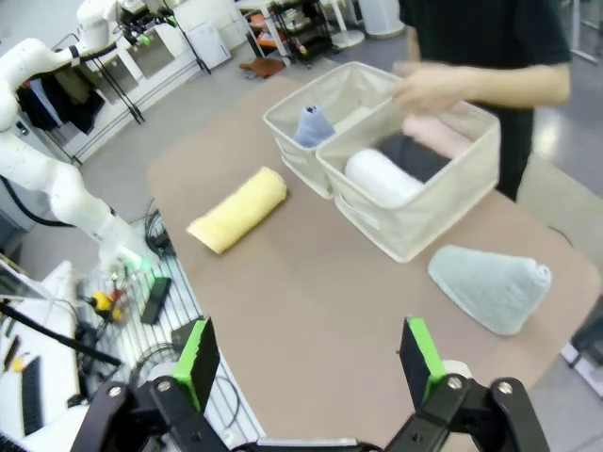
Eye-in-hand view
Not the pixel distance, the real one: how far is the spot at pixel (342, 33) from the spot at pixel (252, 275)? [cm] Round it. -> 314 cm
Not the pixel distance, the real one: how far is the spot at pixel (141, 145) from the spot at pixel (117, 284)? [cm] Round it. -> 280 cm
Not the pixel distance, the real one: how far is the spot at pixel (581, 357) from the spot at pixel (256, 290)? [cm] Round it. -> 135 cm
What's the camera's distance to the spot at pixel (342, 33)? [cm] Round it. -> 297 cm
